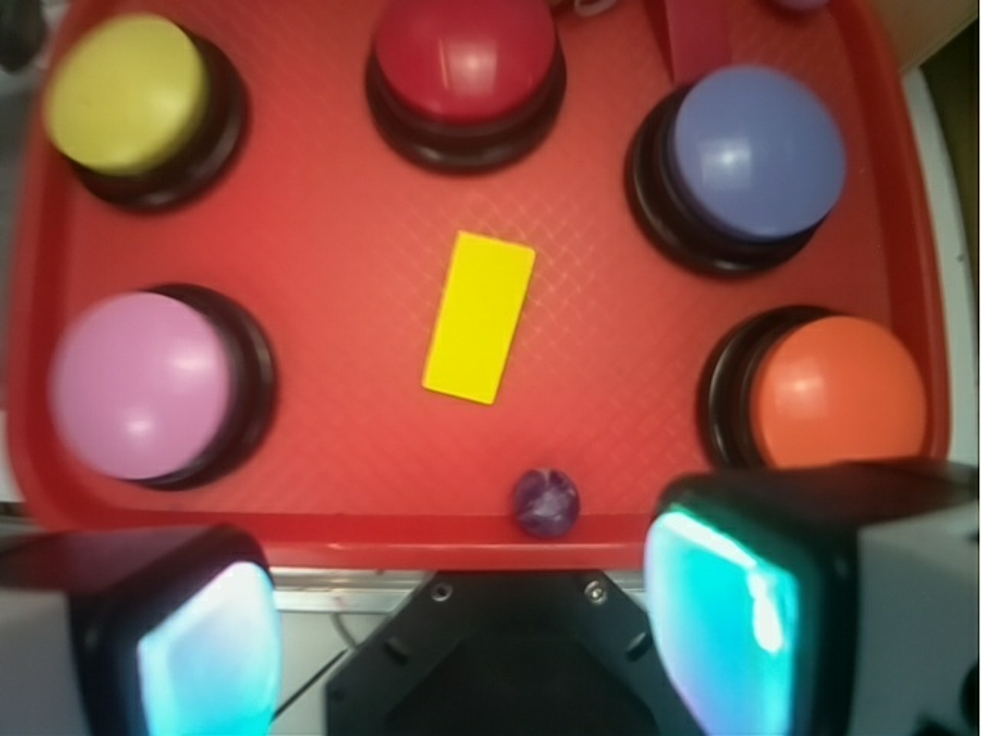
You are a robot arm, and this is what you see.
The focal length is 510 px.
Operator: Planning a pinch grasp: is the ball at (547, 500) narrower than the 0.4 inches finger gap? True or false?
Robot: false
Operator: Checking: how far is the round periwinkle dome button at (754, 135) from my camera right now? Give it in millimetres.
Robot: Looks like 182 millimetres.
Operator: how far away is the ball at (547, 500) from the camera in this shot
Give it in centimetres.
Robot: The ball at (547, 500) sits about 18.5 centimetres away.
